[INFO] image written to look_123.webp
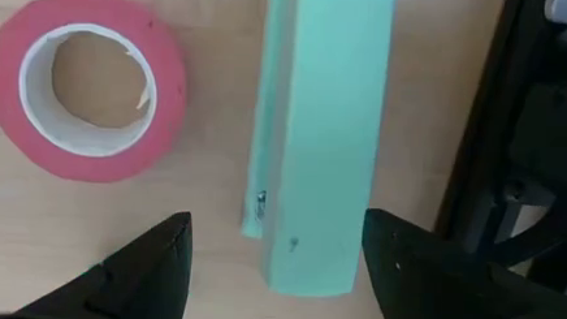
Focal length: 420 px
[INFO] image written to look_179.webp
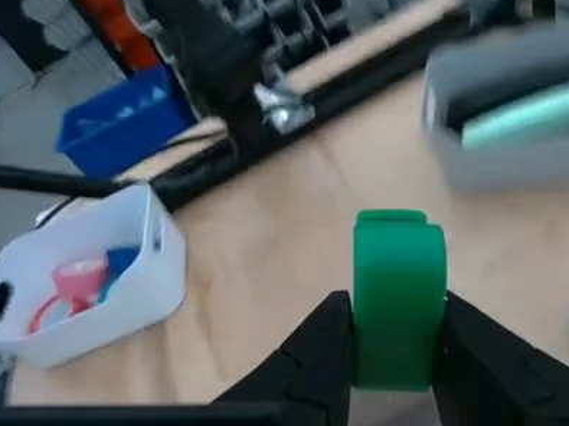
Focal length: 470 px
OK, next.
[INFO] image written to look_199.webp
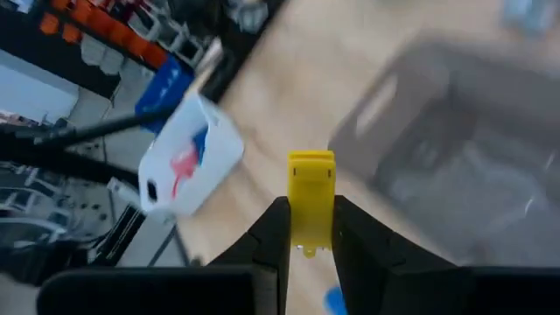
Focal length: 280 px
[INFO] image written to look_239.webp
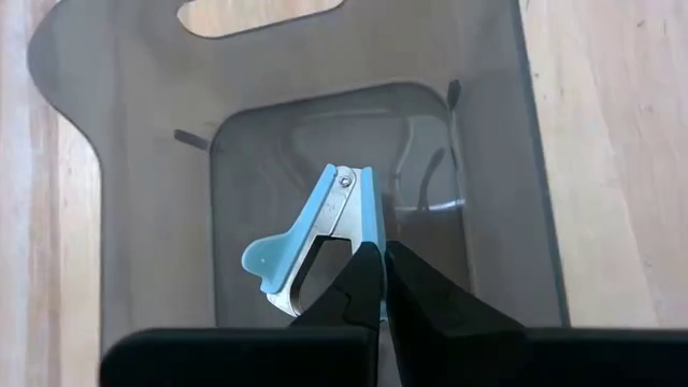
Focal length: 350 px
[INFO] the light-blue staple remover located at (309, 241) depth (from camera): 4.6 in
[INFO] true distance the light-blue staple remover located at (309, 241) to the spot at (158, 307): 4.4 in
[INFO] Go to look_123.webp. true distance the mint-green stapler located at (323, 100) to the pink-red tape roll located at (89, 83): 3.2 in
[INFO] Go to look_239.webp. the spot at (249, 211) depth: 6.8 in
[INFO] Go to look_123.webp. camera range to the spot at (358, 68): 4.8 in
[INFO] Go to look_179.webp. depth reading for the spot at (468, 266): 14.9 in
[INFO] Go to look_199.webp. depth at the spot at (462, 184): 10.0 in
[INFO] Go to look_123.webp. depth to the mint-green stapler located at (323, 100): 4.8 in
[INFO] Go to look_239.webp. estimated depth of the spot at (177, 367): 1.4 in
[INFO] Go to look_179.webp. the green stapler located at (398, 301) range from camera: 3.3 in
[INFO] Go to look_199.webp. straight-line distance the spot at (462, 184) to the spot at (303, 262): 7.5 in
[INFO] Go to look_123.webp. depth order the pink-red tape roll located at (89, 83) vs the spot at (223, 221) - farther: The spot at (223, 221)
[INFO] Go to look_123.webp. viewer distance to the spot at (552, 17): 5.9 in
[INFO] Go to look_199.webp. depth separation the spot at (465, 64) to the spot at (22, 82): 141.9 in
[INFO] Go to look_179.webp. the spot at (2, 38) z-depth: 168.5 in
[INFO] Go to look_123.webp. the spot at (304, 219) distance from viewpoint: 5.1 in
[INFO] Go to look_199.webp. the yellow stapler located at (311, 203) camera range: 3.9 in
